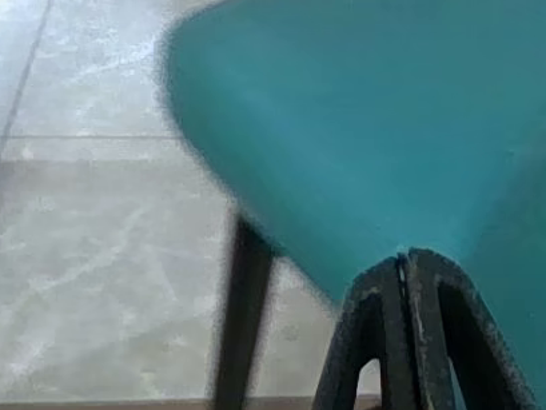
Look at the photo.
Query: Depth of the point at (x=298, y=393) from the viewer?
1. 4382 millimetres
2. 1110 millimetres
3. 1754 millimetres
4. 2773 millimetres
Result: 2
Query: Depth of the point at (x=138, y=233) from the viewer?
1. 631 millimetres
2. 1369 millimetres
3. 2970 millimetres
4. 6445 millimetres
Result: 2
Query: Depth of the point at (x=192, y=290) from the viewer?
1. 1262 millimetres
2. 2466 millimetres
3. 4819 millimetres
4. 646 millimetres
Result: 1
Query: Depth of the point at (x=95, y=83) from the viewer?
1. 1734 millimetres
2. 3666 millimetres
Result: 1
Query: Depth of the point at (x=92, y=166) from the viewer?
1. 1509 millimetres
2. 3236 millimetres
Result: 1
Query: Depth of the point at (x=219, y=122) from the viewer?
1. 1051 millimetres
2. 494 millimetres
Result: 2
